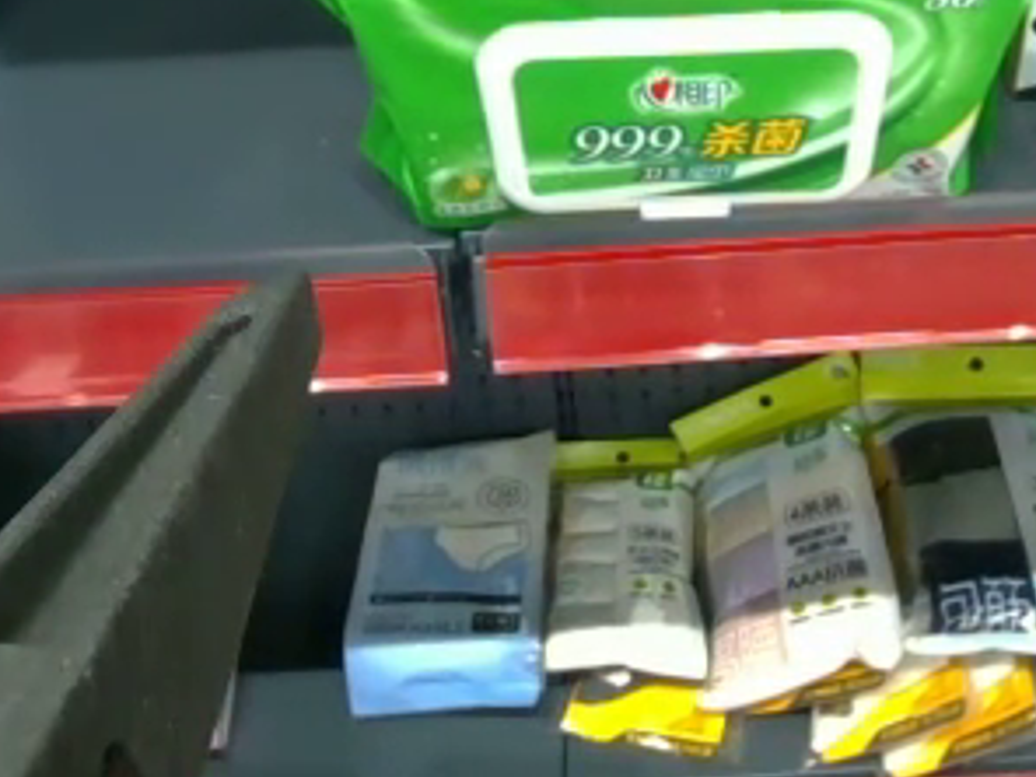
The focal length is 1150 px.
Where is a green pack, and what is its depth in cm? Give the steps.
Position in the image: (687, 33)
Edge pixels: (361, 50), (1025, 12)
Apparent span = √((1025 − 361)² + (50 − 12)²) = 665 px
Physical span ≈ 18.6 cm
Depth = focal length × physical span ÷ apparent span = 1150 × 18.6 ÷ 665 = 32.2 cm
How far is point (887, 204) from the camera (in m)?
0.374
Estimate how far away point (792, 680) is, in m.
0.664
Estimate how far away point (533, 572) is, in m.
0.734
